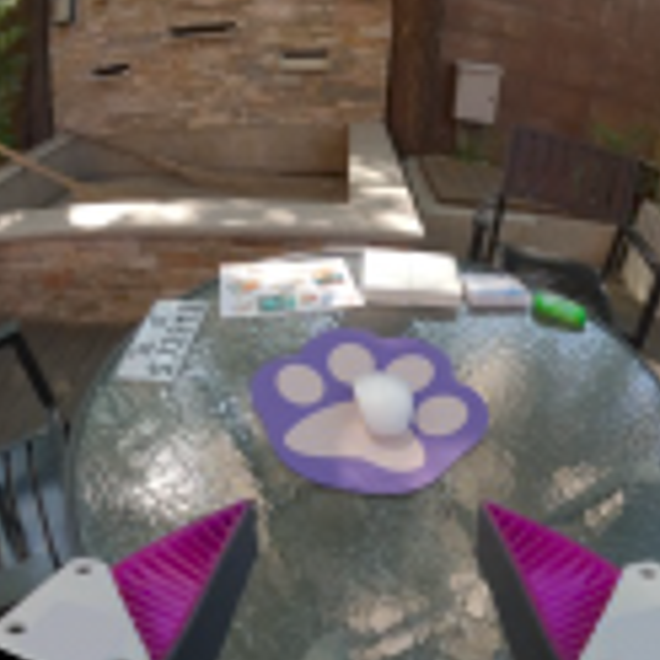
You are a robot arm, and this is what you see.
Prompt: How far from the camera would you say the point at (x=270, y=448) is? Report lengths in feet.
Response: Roughly 1.6 ft.

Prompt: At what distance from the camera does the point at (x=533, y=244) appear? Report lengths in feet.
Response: Roughly 7.9 ft.

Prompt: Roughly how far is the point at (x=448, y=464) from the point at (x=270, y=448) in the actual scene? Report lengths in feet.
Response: Roughly 0.6 ft.

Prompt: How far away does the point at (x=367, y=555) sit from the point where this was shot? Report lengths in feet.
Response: Roughly 1.3 ft.

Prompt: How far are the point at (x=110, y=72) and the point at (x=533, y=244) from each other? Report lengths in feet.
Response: Roughly 10.4 ft.

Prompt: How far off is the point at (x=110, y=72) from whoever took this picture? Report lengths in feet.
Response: Roughly 9.2 ft.

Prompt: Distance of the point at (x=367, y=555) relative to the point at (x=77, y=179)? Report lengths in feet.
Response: Roughly 12.3 ft.

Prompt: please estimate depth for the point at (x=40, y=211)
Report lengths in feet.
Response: Roughly 5.7 ft.

